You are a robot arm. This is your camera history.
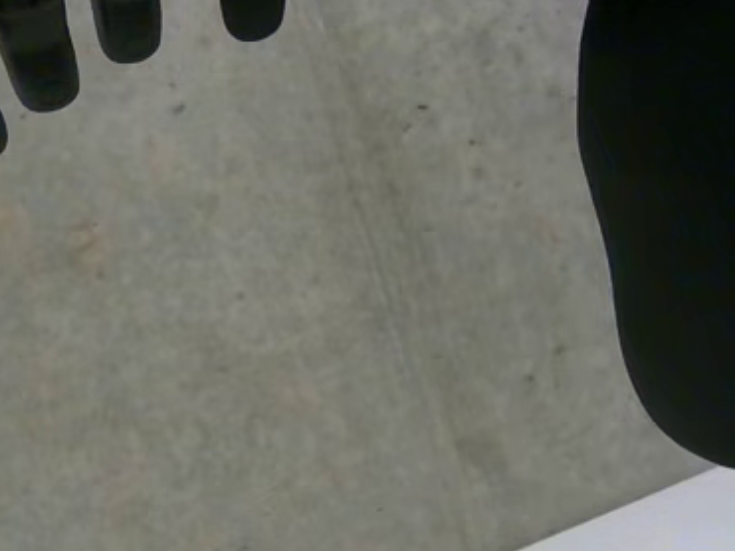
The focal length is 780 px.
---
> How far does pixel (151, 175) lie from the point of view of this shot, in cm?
Roughly 66.4 centimetres.
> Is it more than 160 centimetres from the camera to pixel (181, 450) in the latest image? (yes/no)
No.
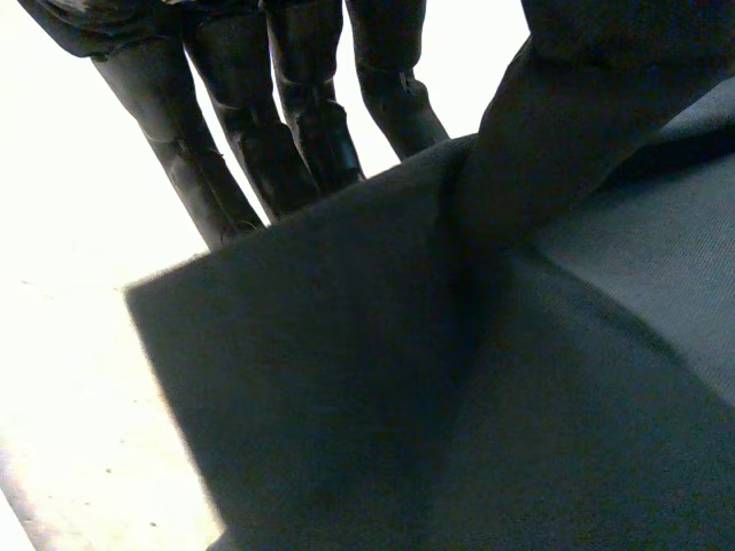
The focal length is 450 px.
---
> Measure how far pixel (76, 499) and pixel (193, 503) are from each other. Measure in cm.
Roughly 14.5 centimetres.
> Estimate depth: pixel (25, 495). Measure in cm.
Roughly 56.7 centimetres.
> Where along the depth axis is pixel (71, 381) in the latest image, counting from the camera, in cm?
Roughly 60.4 centimetres.
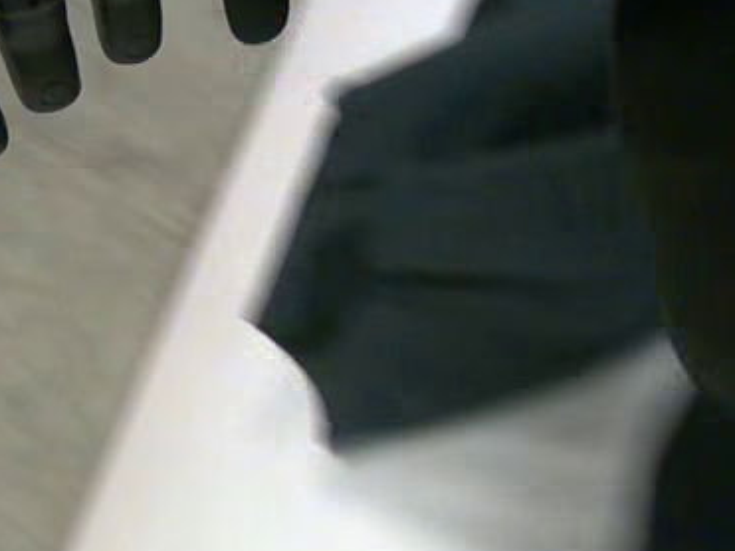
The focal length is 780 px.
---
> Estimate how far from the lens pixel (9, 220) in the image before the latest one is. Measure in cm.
Roughly 62.2 centimetres.
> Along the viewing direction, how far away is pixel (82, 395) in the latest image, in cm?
Roughly 67.9 centimetres.
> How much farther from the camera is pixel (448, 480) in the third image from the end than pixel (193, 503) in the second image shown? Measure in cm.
14.0 centimetres.
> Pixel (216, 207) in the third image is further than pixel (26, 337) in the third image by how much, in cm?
Roughly 9.9 centimetres.
